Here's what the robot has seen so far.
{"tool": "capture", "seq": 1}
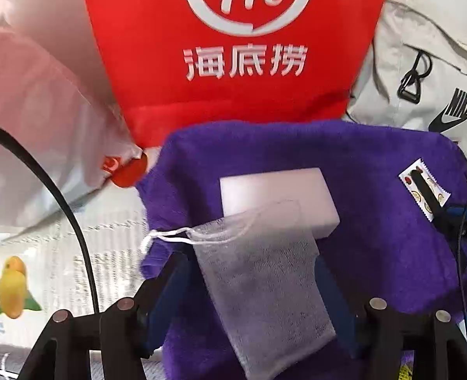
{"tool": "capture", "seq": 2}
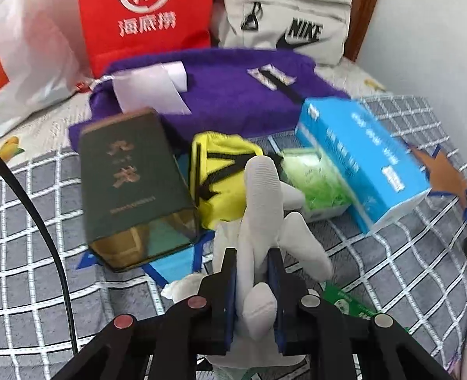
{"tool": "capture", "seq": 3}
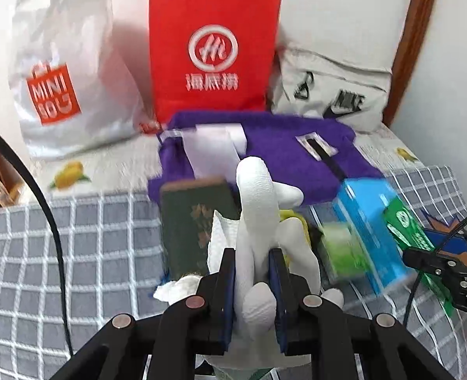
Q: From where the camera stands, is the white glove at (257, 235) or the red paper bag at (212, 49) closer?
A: the white glove
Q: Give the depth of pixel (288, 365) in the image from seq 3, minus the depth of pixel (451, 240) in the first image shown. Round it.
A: -8 centimeters
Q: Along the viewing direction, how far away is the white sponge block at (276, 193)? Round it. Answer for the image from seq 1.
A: approx. 17 centimeters
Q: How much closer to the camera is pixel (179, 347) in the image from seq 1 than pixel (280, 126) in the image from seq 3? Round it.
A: 35 centimeters
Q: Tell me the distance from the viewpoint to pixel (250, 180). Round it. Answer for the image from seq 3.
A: approx. 11 centimeters
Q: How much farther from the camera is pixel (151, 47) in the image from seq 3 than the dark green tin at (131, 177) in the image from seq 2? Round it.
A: 19 centimeters
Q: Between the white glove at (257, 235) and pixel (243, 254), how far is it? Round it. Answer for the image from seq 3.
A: approx. 1 centimeter
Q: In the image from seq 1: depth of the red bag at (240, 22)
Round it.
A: approx. 14 centimeters
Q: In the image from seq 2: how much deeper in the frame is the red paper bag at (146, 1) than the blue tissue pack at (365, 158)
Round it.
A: approx. 8 centimeters
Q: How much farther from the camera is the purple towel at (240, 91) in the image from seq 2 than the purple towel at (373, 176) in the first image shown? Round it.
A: 12 centimeters
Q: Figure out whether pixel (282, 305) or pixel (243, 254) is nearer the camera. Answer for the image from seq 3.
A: pixel (282, 305)
